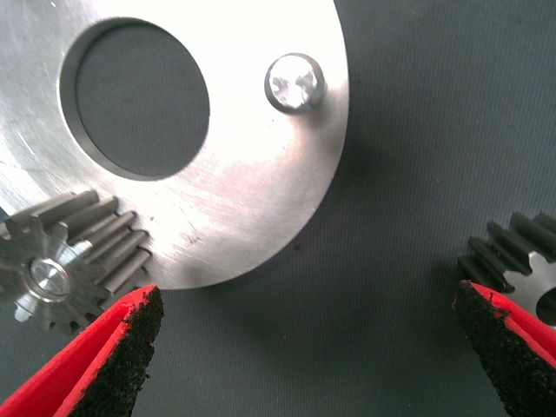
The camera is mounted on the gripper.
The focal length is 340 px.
> Kindly provide the distance between the spot at pixel (16, 246) and the spot at pixel (357, 387). Answer in mm. Digits only.
138
> In this image, which is closer: the spot at pixel (357, 387) or the spot at pixel (16, 246)?
spot at pixel (16, 246)
> which is nearer, the spot at pixel (321, 149) or the spot at pixel (293, 287)
spot at pixel (321, 149)
